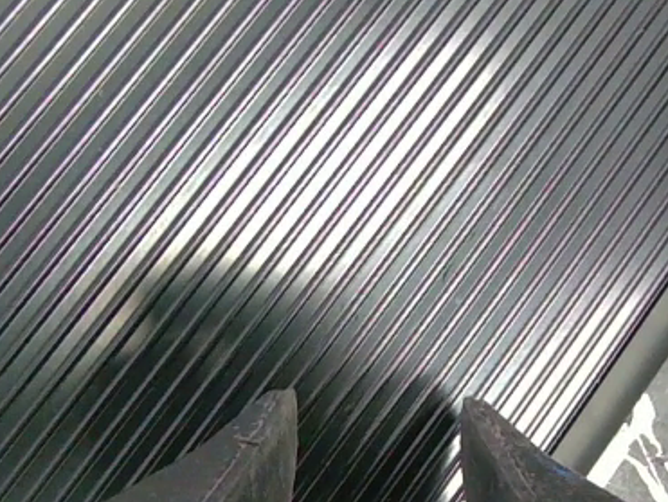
The actual distance between point (467,384) and point (47,47) is close to 11.1cm.
The depth at point (184,382) is 14.7cm.
The segment joining point (478,78) and point (184,375) has a length of 9.2cm.
From the lens, point (467,384) is about 15.6cm away.
As far as I can tell, point (478,78) is 16.1cm from the camera.
